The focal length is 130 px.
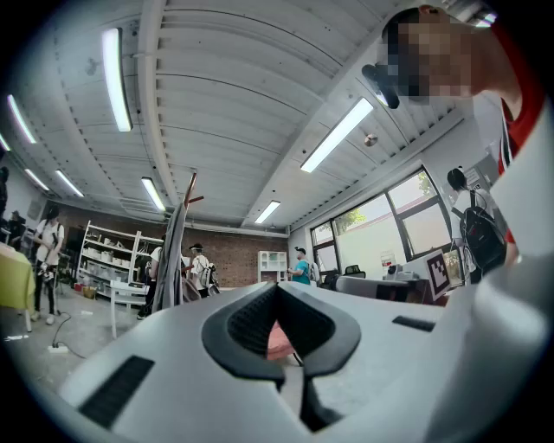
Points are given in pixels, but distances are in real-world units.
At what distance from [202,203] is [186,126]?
2.045 meters

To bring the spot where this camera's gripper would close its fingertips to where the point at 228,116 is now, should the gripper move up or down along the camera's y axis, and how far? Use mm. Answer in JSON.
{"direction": "up", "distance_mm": 1297}

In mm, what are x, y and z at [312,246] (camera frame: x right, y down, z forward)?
(1138, 815, 4037)

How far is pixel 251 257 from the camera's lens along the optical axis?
13.271 feet

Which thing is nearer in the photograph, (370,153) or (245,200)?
(370,153)

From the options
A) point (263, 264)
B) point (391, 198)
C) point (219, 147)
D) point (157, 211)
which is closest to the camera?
point (219, 147)

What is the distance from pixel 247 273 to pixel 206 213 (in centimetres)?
218.0

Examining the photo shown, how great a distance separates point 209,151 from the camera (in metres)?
1.692

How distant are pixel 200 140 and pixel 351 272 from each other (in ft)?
11.393

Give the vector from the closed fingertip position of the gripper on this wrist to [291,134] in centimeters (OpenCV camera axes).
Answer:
(18.0, -121.0, 144.8)

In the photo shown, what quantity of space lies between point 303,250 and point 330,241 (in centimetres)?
107.9

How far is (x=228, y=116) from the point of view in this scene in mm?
1256

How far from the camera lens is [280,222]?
4315 mm

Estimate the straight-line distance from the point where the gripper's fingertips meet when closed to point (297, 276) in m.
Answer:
2.715

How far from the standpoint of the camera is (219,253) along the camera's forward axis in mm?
3664

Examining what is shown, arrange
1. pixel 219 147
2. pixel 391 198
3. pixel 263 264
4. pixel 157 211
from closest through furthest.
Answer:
pixel 219 147, pixel 391 198, pixel 157 211, pixel 263 264

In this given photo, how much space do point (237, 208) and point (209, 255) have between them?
167.4 cm

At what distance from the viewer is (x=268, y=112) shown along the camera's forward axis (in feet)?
4.168

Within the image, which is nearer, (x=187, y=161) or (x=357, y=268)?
(x=187, y=161)

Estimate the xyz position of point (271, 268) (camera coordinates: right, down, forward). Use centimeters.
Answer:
(-19.1, 157.9, 413.0)

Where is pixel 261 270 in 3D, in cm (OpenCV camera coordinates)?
(-48.8, 158.5, 398.1)

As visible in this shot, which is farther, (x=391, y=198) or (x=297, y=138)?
(x=391, y=198)

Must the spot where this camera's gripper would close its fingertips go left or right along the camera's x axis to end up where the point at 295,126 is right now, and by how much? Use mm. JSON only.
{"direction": "right", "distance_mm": 228}

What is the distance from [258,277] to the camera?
3881 millimetres

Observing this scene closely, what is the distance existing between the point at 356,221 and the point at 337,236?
0.669 meters

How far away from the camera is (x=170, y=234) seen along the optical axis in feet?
1.425

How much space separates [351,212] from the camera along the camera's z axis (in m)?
3.033
